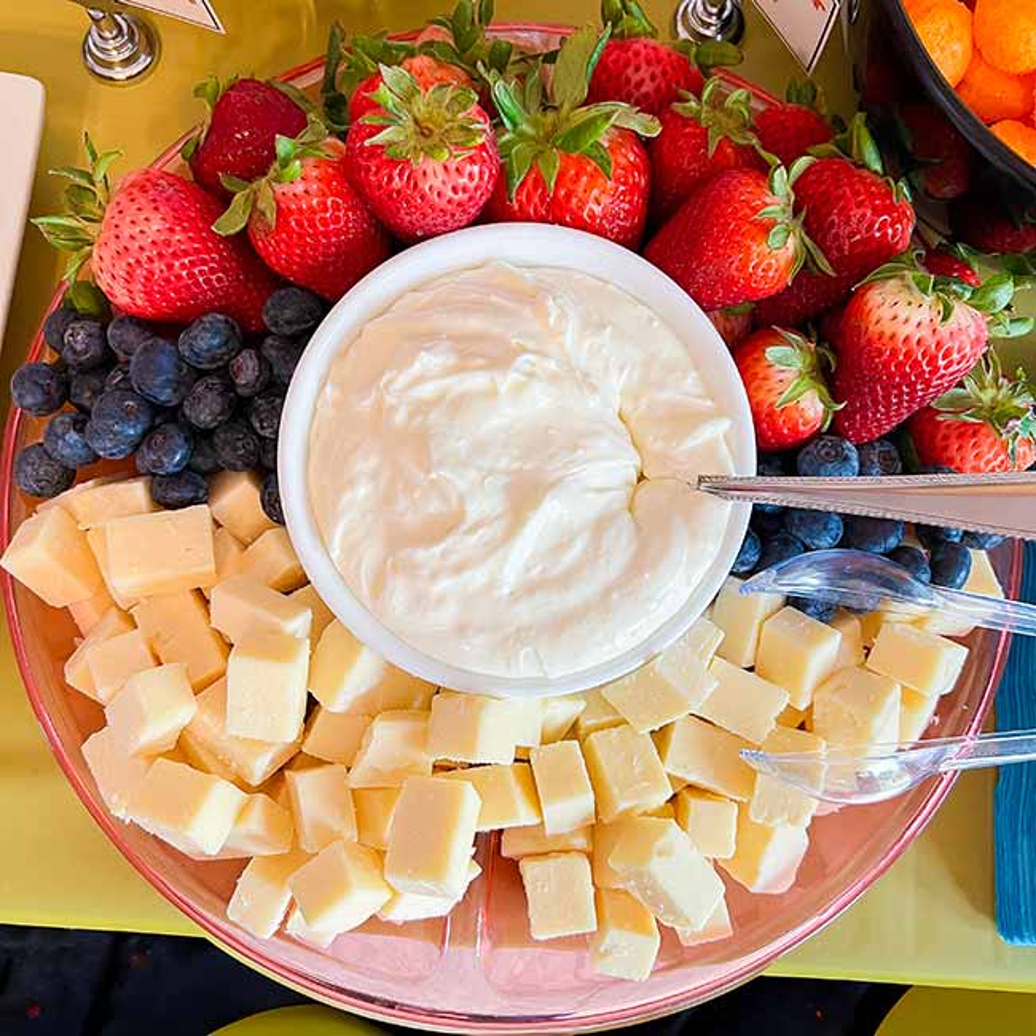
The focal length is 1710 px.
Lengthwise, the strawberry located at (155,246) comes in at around 6.7 cm.
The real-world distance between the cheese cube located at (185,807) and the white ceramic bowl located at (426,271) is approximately 16.0 cm.
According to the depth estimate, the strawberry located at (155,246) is 47.1 cm from the camera.
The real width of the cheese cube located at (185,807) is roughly 2.1 cm.
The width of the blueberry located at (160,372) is 2.0 cm.
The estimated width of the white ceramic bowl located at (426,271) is 12.8 cm.
